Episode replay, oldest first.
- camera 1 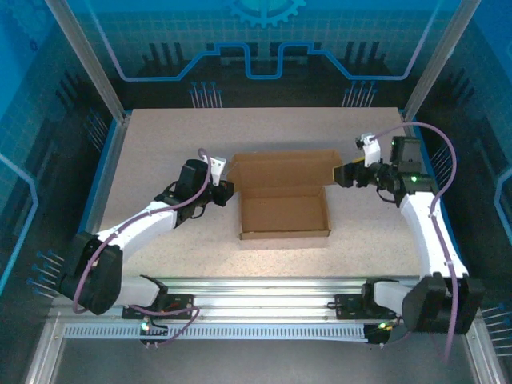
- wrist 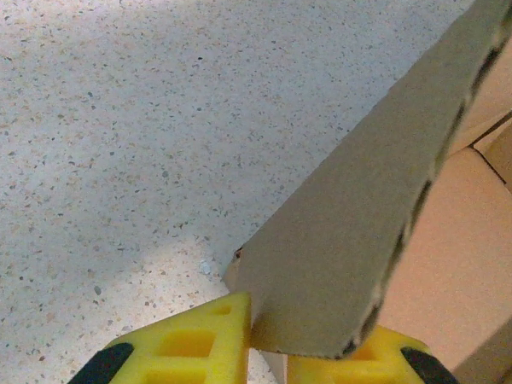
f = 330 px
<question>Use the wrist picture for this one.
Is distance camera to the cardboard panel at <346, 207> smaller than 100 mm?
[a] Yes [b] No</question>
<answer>[a]</answer>
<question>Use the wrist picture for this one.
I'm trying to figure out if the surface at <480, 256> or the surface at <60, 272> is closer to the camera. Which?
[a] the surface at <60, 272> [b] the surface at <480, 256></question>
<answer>[a]</answer>
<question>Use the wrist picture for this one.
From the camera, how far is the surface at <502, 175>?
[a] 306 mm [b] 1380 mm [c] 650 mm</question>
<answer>[a]</answer>
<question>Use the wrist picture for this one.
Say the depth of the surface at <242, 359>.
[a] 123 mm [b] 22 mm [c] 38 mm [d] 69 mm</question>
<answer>[d]</answer>
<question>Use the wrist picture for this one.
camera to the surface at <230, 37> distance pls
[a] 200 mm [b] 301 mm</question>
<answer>[b]</answer>
